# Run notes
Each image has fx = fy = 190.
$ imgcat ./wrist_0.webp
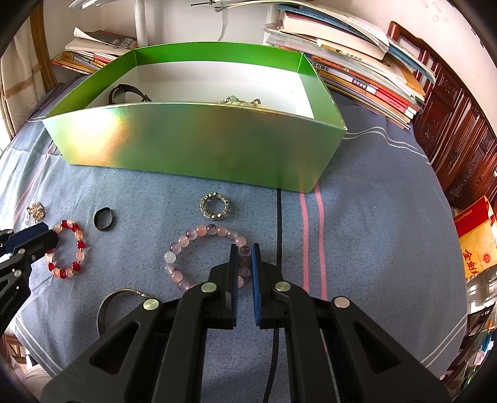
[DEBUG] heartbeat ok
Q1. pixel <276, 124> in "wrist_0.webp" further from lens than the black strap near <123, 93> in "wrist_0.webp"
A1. No

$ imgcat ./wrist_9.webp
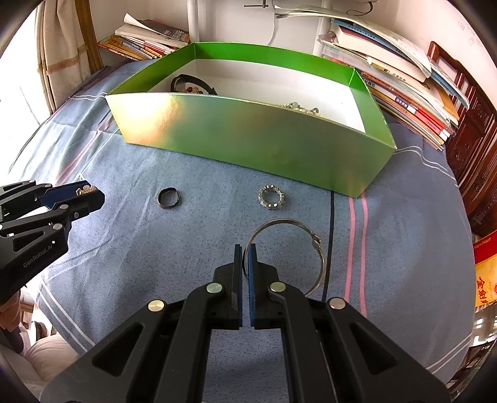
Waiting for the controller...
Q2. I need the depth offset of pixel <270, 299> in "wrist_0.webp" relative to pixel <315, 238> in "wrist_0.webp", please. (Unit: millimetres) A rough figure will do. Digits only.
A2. -69

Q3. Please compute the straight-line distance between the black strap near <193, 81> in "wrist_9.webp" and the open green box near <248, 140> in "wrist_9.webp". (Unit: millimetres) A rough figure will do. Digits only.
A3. 179

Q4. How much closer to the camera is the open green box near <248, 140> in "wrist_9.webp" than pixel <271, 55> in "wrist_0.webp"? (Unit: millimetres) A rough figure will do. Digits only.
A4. 67

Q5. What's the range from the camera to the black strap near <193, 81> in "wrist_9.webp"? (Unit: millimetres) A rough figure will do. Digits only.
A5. 241

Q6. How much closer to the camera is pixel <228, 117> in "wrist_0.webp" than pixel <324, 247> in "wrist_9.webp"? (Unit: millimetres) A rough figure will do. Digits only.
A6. 41

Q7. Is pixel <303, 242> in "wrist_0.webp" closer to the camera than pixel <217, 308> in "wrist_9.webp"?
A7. No

